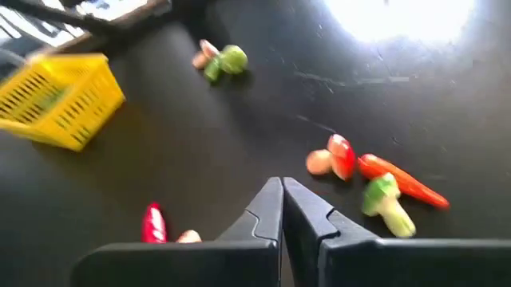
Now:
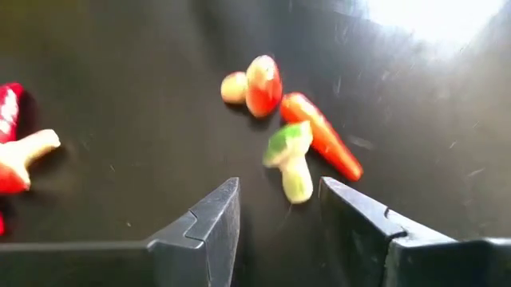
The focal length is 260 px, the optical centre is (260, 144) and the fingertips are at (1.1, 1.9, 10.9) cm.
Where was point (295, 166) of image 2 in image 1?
[394, 208]
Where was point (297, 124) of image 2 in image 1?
[382, 177]
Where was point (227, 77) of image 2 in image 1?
[309, 156]
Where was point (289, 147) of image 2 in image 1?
[387, 194]
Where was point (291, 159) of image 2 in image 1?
[390, 204]
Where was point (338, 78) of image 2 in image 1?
[392, 133]
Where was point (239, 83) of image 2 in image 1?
[322, 157]
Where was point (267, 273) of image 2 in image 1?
out of view
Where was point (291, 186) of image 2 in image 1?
[396, 225]
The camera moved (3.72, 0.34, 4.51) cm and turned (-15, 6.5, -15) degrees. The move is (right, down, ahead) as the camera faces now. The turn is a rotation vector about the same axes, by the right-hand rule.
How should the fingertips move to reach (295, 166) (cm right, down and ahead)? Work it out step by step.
In image 1: (394, 208)
Lens distortion: small
Without the rotation = (394, 208) rotated by (15, -6.5, 15) degrees = (344, 164)
Disparity in x = 344 - 295 = 49 px
Pixels from centre = 344 - 260 = 84 px
Depth = (focal length · move right - pixels from centre · move ahead) / disparity = (260 · 3.72 - 84 · 4.51) / 49 = (967.2 - 378.84) / 49 = 588.36 / 49 = 12.0 cm
Right of the camera = (x - centre x) · depth / focal length = (295 - 260) · 12.0 / 260 = 1.6 cm
Down from the camera = (y - centre y) · depth / focal length = (166 - 144) · 12.0 / 260 = 1.0 cm
From the fingertips = (right, down, depth) - fingertips = (1.6, 1.0, 12.0) - (1.1, 1.9, 10.9) = (0.5, -0.9, 1.1) cm
Would the fingertips close on that exact spot? maybe
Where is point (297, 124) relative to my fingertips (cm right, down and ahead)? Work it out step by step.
In image 1: (382, 177)
Lens distortion: small
Without the rotation = (382, 177) rotated by (15, -6.5, 15) degrees = (343, 134)
Disparity in x = 343 - 297 = 46 px
Pixels from centre = 343 - 260 = 83 px
Depth = (focal length · move right - pixels from centre · move ahead) / disparity = (260 · 3.72 - 83 · 4.51) / 46 = (967.2 - 374.33) / 46 = 592.87 / 46 = 12.9 cm
Right of the camera = (x - centre x) · depth / focal length = (297 - 260) · 12.9 / 260 = 1.8 cm
Down from the camera = (y - centre y) · depth / focal length = (124 - 144) · 12.9 / 260 = -1.0 cm
From the fingertips = (right, down, depth) - fingertips = (1.8, -1.0, 12.9) - (1.1, 1.9, 10.9) = (0.7, -2.9, 2.0) cm
Would the fingertips close on that exact spot? no
